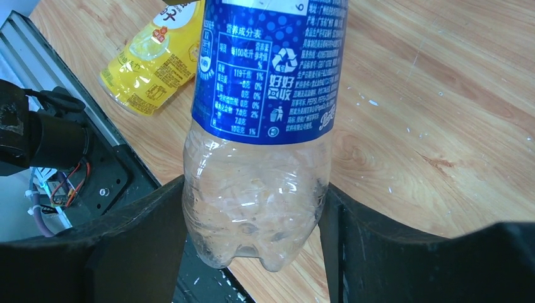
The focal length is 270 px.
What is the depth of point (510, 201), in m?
0.203
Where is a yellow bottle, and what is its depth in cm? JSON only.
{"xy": [152, 67], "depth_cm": 26.8}
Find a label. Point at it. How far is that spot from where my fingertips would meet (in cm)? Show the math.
Where the fingertips would meet: pixel (253, 182), depth ≈ 14.9 cm
Label: pixel (270, 66), depth ≈ 7.8 cm
Ahead = object depth - fingertip depth = 7.8 - 14.9 = -7.1 cm
Right of the fingertips ≈ 0.8 cm
Down from the fingertips ≈ -4.2 cm
Distance = sqrt(ahead^2 + right^2 + down^2) = sqrt((-7.1)^2 + 0.8^2 + (-4.2)^2) = 8.3 cm
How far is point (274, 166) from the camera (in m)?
0.099
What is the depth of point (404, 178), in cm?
22.9
